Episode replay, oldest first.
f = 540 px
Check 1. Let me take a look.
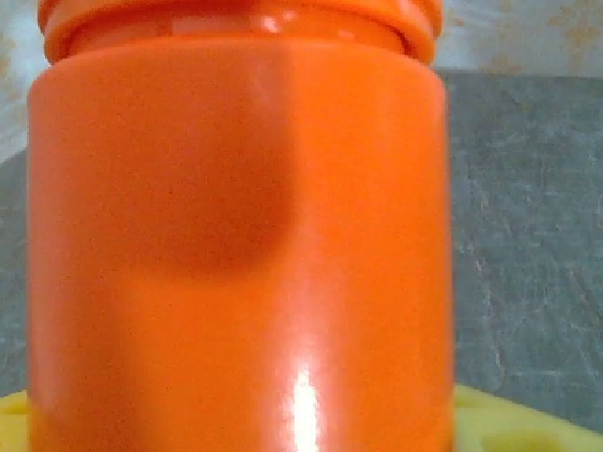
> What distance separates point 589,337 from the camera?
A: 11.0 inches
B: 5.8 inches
A
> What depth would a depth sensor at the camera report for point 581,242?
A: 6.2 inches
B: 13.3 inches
B
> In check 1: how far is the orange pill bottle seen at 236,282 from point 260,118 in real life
0.6 inches.
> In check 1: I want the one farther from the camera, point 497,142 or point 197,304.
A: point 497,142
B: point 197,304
A
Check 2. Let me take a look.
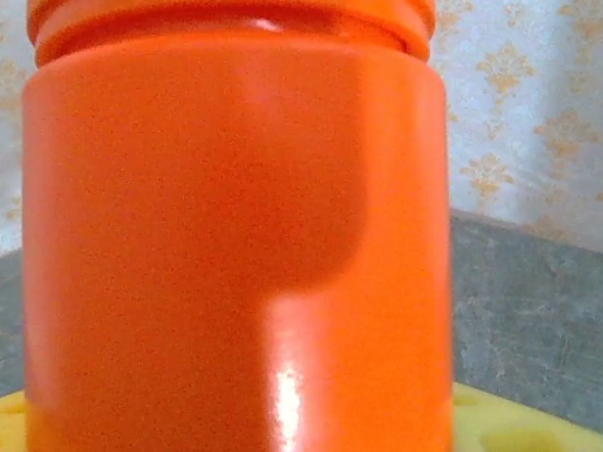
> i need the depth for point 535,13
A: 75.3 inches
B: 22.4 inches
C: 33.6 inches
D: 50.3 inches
B
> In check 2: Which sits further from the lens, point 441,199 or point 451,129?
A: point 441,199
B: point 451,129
B
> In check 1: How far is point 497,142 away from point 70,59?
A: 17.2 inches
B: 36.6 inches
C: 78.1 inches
A
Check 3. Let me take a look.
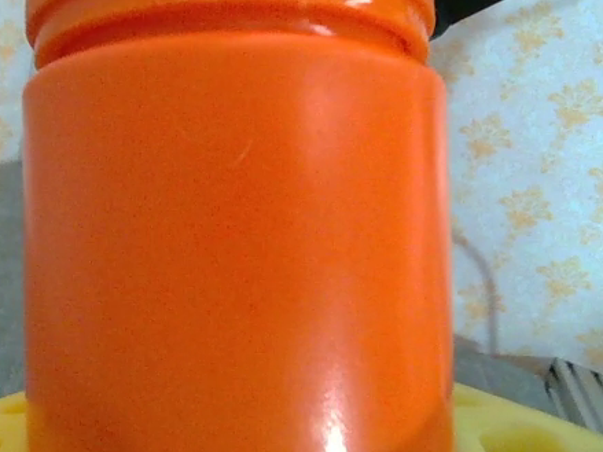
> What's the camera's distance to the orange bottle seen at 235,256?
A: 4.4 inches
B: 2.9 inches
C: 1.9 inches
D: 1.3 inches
C
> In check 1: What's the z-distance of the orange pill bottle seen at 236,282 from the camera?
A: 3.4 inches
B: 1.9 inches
B
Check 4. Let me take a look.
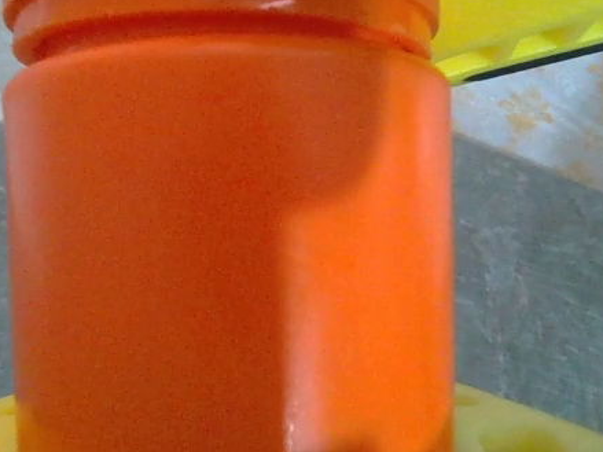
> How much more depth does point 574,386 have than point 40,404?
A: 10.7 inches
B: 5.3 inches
A
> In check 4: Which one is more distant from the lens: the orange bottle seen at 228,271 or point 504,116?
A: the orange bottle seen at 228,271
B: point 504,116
B
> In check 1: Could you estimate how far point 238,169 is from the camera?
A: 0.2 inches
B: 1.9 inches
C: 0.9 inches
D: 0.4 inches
B
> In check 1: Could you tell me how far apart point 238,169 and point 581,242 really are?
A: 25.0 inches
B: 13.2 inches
B
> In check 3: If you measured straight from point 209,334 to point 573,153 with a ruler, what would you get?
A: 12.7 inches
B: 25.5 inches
B
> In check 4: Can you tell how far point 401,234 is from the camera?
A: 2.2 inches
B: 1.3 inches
A
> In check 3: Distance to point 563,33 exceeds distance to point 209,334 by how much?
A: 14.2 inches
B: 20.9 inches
B
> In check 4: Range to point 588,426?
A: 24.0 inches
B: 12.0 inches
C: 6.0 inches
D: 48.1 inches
B
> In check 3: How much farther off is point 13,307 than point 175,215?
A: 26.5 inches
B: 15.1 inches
B
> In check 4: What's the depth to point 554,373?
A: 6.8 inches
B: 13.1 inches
B
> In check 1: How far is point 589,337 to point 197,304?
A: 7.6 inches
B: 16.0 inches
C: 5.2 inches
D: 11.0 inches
D
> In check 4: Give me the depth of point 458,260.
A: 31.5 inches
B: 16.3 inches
B
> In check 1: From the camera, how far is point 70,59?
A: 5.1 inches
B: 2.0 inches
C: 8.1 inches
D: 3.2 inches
B
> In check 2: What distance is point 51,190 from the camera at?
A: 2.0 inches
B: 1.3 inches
A
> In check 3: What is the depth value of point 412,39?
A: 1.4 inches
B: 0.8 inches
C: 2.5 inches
C
